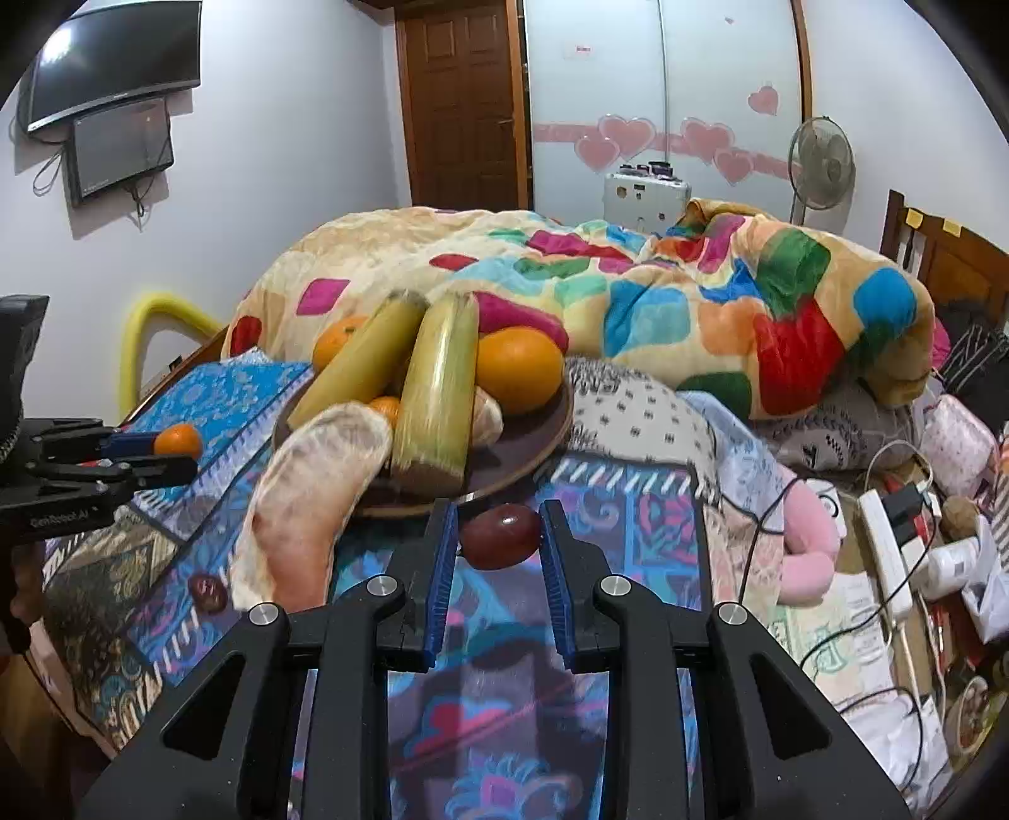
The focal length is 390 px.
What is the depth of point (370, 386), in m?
0.213
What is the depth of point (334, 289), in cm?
58.6
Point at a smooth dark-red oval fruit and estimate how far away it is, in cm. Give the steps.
Position in the image: (500, 537)
Endpoints: (492, 508), (510, 566)
Size in the image = √((510 − 492)² + (566 − 508)²) = 61 px
Physical size ≈ 1.8 cm
Distance = focal length × physical size ÷ size in the image = 390 × 1.8 ÷ 61 = 11.5 cm
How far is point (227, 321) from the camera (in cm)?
127.7
